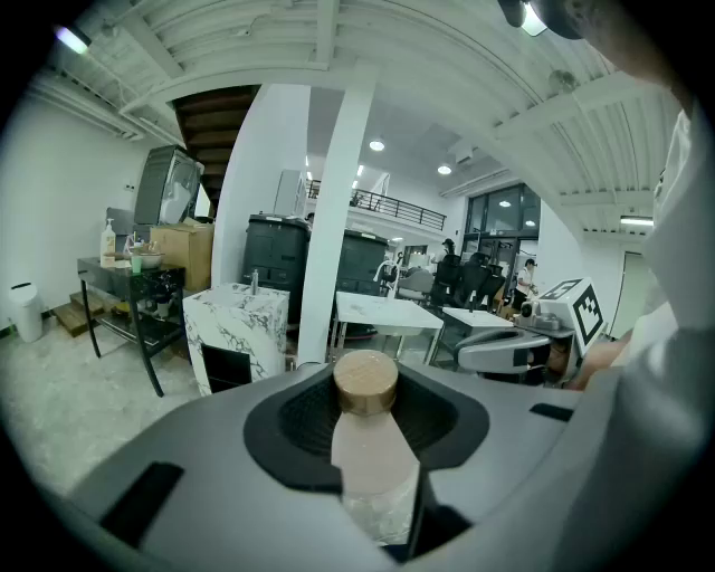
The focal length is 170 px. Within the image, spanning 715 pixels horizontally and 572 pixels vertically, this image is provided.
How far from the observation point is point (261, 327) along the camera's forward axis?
0.69m

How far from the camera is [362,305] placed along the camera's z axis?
47.61 inches

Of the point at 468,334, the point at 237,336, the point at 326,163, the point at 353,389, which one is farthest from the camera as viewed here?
the point at 468,334

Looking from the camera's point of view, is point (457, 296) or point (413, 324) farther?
point (457, 296)

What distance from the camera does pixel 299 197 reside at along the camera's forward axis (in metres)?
2.51

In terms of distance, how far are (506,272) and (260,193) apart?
21.803ft

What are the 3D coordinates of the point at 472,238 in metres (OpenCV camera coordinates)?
(4.784, -1.875, 6.315)

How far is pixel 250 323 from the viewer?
67.6 centimetres

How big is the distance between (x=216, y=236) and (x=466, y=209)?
8.46 m

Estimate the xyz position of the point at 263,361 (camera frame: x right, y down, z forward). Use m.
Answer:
(-0.474, 0.389, 0.721)

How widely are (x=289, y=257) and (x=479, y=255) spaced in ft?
7.50

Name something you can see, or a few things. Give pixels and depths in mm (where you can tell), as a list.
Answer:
- tan cap [365, 384]: 89 mm
- bottle [374, 475]

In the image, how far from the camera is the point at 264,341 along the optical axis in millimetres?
703

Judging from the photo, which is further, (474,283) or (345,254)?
(474,283)

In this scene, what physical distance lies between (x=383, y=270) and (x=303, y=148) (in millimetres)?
3224

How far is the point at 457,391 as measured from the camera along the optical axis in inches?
2.48

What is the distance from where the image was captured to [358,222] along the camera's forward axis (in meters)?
6.47

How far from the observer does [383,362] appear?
99 mm
